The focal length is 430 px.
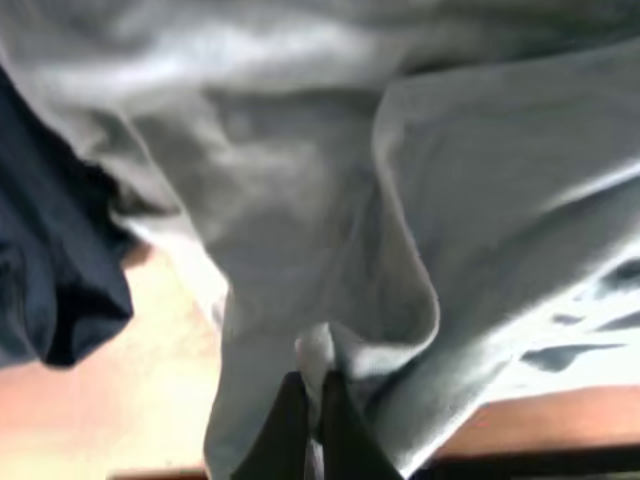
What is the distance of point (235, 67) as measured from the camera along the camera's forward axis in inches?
4.93

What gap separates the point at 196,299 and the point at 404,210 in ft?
0.37

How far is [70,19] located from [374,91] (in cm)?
8.6

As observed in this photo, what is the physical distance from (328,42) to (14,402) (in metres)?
0.31

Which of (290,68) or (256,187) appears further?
(256,187)

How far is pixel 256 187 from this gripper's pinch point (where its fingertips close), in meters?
0.08

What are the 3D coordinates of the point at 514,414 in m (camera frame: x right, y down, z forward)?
(0.139, 0.124, 0.307)

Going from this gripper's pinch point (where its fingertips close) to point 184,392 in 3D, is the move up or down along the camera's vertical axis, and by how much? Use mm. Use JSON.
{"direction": "down", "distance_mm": 66}

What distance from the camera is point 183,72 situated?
0.403 feet

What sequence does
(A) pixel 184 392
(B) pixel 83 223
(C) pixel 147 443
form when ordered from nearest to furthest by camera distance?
(B) pixel 83 223, (A) pixel 184 392, (C) pixel 147 443

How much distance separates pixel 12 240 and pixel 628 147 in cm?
20.4

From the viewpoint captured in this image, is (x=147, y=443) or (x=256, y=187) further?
(x=147, y=443)

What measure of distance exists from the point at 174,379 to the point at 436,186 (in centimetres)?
20.8

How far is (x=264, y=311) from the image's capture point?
175 mm

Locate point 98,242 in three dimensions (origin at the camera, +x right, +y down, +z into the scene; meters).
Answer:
(-0.076, 0.001, 0.147)

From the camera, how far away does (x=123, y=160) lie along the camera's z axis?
0.14 m

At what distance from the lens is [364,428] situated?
0.07 metres

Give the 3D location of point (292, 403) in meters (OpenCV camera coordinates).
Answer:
(-0.005, 0.029, 0.076)

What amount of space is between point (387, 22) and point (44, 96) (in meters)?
0.10

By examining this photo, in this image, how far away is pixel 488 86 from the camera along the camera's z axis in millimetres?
132

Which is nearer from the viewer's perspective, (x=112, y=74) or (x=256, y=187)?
(x=112, y=74)

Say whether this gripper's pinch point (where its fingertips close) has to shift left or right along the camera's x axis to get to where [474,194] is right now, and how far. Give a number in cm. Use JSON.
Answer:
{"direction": "right", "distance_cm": 5.3}

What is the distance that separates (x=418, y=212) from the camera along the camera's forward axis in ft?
0.49

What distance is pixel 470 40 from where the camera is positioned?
128mm

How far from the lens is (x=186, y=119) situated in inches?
5.29

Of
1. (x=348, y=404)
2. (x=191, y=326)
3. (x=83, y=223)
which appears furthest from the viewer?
(x=191, y=326)

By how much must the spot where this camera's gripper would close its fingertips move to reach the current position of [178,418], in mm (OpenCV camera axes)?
(-101, 94, 214)
